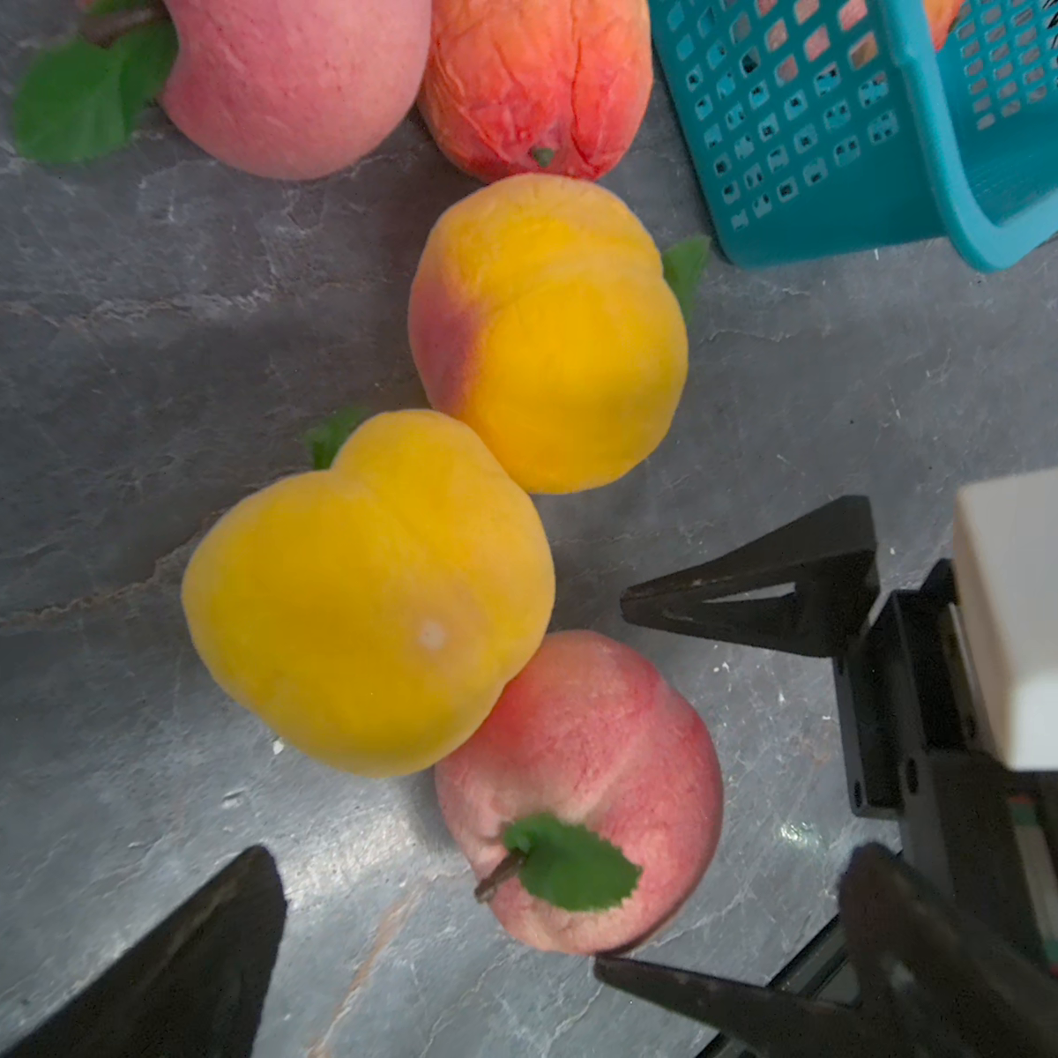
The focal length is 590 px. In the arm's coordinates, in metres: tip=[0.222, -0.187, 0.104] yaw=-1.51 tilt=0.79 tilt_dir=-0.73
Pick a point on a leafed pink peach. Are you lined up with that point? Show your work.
Leafed pink peach: at (580, 787)
Going straight down, the gripper lands at: (367, 734)
Gap right in the image ≈ 0.028 m
Gap up in the image ≈ -0.002 m
Image right, in the arm's axes = (cos(yaw), sin(yaw)) = (cos(-1.51), sin(-1.51)) = (0.061, -0.998)
Image up, in the arm's axes = (-sin(yaw), cos(yaw)) = (0.998, 0.061)
Move = gap right × image right + gap up × image up = 0.028 × (0.061, -0.998) + (-0.002) × (0.998, 0.061) = (0.000, -0.028) m
Target = tip + move = (0.222, -0.187) + (0.000, -0.028) = (0.222, -0.215) m
Distance to move = √(0.000² + (-0.028)²) = 0.028 m
Lined up (within 0.02 m)? 0.028 ≥ 0.02, so no
